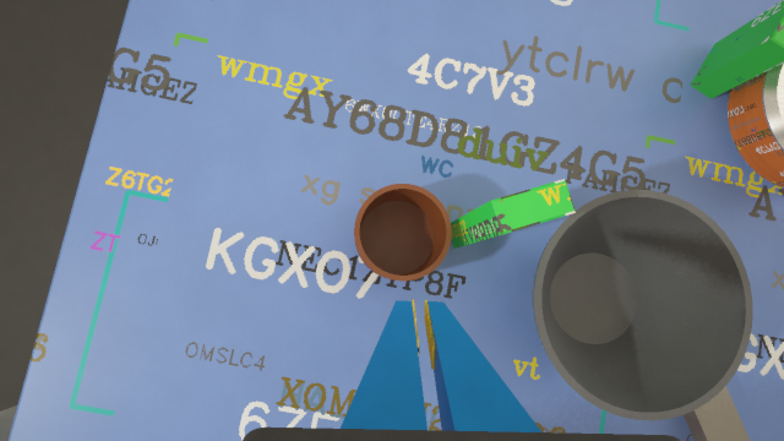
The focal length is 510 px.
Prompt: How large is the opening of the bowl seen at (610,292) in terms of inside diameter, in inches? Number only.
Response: 3.8

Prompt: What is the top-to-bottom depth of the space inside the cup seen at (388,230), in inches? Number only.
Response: 1.3

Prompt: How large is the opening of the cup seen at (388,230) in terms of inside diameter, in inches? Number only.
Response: 1.6

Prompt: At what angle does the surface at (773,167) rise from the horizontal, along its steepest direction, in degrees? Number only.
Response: 90

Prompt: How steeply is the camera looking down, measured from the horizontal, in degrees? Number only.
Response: 82

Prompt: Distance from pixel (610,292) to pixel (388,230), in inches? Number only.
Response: 4.9

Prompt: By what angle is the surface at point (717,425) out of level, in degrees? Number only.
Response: 0

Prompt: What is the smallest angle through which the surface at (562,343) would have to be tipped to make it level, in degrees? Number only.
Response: 61

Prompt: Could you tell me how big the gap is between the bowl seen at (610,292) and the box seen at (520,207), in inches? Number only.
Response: 0.3

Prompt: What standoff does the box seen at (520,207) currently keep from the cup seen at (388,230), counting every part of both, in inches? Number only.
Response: 0.2

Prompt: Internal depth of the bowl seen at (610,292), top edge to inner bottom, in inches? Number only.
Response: 1.9

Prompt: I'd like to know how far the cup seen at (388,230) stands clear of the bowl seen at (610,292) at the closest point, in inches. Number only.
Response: 1.6

